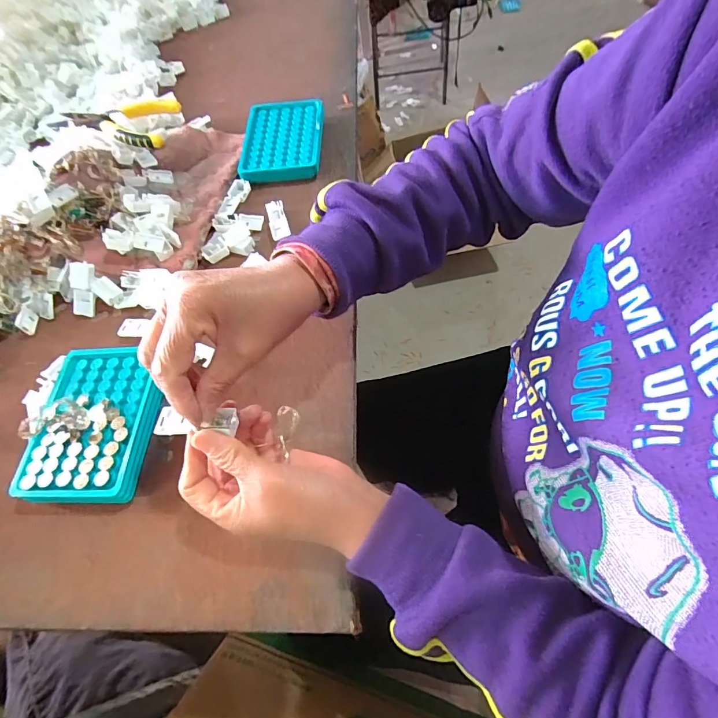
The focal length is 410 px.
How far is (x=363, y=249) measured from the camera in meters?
0.28

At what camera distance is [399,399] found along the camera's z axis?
0.63 m

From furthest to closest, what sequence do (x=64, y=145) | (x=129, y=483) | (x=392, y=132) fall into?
(x=392, y=132)
(x=64, y=145)
(x=129, y=483)

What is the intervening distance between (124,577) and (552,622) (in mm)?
293

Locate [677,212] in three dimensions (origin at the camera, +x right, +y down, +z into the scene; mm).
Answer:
(147, -68, 188)

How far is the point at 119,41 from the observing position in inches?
26.14

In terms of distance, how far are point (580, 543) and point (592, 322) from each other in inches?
5.08

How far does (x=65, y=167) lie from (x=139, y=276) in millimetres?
162

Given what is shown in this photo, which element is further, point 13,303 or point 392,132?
point 392,132

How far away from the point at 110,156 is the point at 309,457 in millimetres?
456

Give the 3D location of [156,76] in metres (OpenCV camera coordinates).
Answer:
(-0.321, -0.448, 0.648)

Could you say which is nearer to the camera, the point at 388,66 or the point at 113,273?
the point at 113,273

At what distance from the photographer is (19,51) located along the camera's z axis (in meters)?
0.65

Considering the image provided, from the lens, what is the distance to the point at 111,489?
1.027 feet

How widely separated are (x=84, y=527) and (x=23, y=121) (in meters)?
0.65

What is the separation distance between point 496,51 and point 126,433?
2410 millimetres

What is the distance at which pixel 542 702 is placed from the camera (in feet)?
0.75

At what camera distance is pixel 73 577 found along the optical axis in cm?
30.7

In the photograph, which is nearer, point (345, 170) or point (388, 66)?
point (345, 170)

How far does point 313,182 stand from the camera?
49.0 cm

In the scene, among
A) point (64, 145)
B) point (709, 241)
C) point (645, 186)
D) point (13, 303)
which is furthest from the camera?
point (64, 145)

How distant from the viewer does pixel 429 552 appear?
0.26 meters

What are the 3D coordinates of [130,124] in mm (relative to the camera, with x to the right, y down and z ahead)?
(-300, -309, 536)
